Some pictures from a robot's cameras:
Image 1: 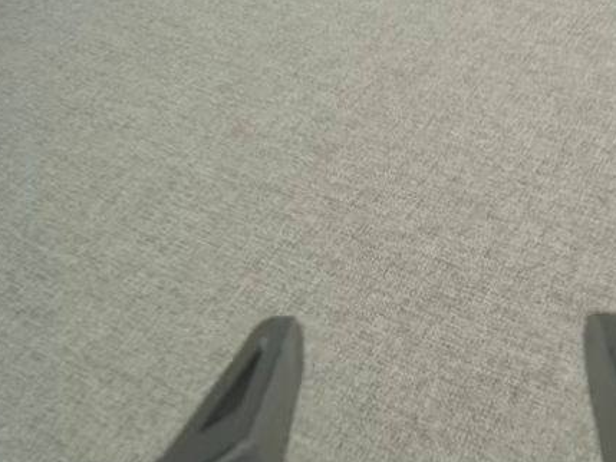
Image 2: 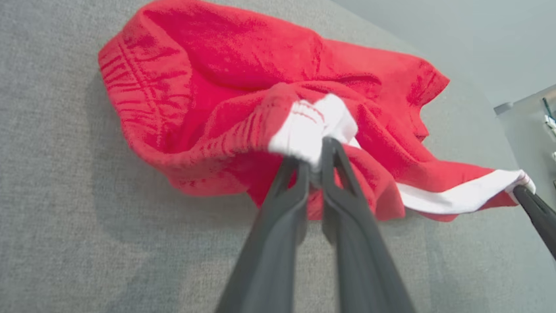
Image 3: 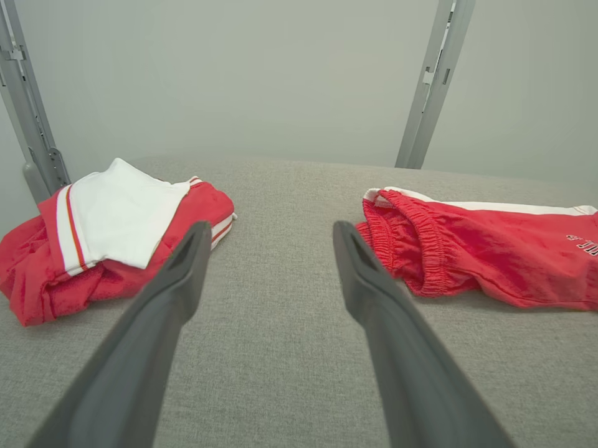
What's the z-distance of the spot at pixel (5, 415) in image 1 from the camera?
The depth is 181 millimeters.

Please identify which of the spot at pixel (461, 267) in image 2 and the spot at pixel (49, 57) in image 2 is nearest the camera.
The spot at pixel (49, 57) in image 2 is nearer.

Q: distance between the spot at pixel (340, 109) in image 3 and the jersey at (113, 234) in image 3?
Around 667 millimeters, point to point.

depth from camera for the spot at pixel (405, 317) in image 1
Maybe 171 millimeters.

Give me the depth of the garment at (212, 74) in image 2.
Estimated at 205 millimeters.

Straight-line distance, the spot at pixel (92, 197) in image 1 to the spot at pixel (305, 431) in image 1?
My estimate is 107 millimeters.

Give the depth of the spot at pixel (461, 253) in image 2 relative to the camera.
Depth: 360 millimeters.

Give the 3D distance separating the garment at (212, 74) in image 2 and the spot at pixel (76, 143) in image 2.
It comes to 84 millimeters.

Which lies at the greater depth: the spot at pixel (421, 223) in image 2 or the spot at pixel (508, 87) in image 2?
The spot at pixel (508, 87) in image 2 is further.

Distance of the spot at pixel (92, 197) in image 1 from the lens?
It's 224 millimeters away.

